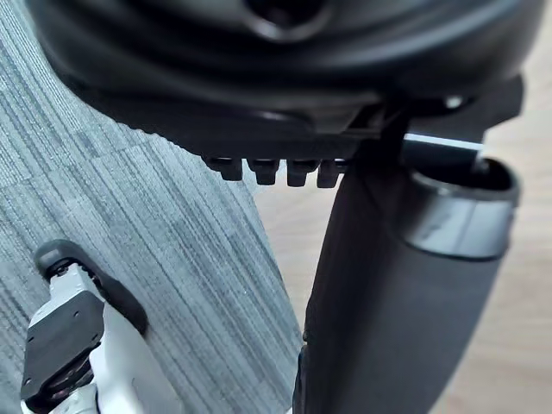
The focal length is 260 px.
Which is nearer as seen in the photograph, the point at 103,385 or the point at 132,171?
the point at 103,385

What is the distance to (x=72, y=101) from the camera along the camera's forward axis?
1.433 ft

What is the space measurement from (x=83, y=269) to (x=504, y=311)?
1.753 ft

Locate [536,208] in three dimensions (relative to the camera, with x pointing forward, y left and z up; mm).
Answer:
(186, -182, 9)

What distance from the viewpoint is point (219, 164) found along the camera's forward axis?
0.10m

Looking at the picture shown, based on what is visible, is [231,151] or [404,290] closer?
[404,290]

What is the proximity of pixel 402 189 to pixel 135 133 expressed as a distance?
0.55m

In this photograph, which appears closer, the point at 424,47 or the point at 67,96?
the point at 424,47

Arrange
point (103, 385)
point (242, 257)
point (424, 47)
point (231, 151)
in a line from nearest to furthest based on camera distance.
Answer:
1. point (424, 47)
2. point (231, 151)
3. point (103, 385)
4. point (242, 257)

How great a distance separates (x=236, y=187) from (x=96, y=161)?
0.25 metres

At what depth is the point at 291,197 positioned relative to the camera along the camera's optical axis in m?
0.42

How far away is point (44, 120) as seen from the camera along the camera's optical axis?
41.2 cm

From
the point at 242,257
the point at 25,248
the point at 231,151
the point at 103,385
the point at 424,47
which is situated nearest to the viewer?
the point at 424,47

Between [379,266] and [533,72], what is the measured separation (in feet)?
0.72

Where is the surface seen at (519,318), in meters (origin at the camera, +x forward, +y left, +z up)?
(0.214, -0.196, -0.083)

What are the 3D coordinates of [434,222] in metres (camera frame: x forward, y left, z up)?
(0.037, -0.021, 0.000)

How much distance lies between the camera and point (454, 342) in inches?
1.66

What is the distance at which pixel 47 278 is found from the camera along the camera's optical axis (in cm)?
37.8

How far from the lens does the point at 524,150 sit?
0.18 m

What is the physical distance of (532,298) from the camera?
0.669 ft

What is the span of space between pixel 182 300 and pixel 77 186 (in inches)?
10.13

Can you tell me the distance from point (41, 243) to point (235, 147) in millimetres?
486

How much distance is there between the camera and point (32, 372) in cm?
20.1
